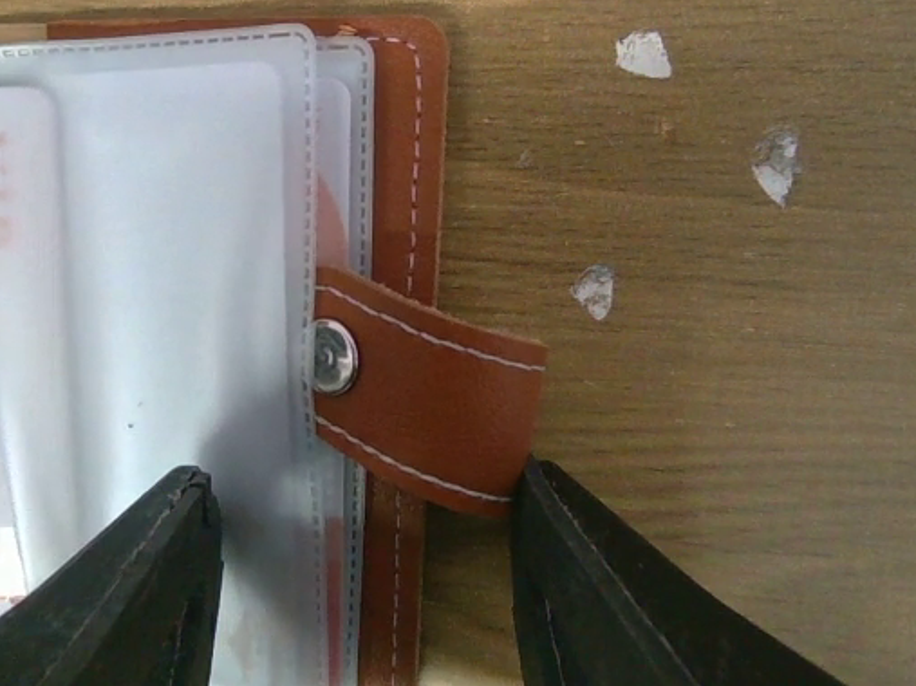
Suppose the wallet @ (199, 201) is to be moved into the strap @ (439, 405)'s column of the photo. Is the needed shift toward the left?
No.
From the camera's viewpoint, on which side of the wallet @ (199, 201) is the strap @ (439, 405) not located: right or left?
Left.
